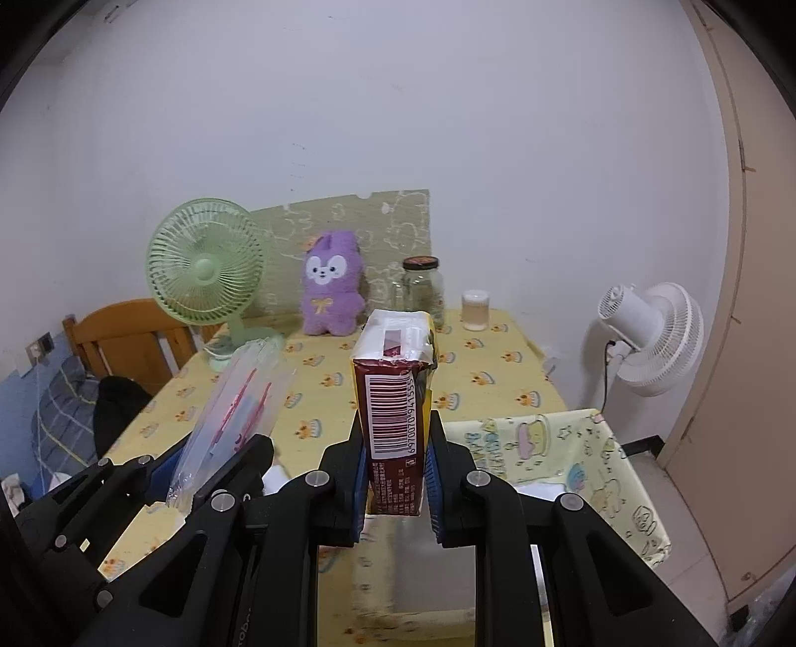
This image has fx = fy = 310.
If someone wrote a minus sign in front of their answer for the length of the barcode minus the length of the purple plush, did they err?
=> No.
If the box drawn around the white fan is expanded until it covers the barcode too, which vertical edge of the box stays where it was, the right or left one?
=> Right.
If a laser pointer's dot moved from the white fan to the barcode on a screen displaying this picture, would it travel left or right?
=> Left.
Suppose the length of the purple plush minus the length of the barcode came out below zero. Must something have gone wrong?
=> Yes.
